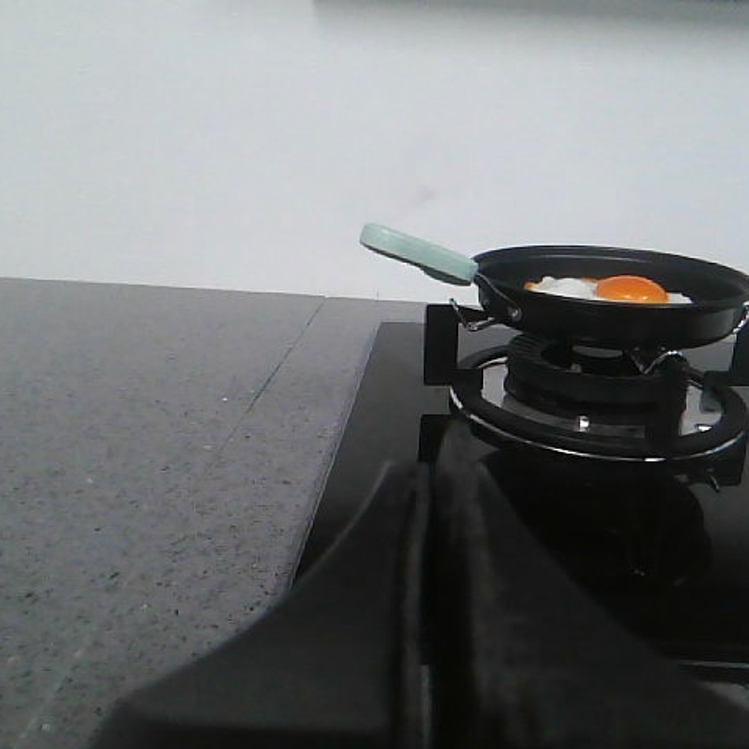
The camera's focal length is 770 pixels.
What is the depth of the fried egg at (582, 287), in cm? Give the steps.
True size ≈ 8.4 cm
Edges: (524, 285), (666, 290)
Apparent size = sqrt((666 - 524)^2 + (290 - 285)^2) = 142 px
Distance = focal length * true size / apparent size = 770 * 8.4 / 142 = 45.5 cm
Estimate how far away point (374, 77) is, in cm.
68.5
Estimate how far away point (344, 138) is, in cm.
70.1
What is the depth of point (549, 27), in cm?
67.2
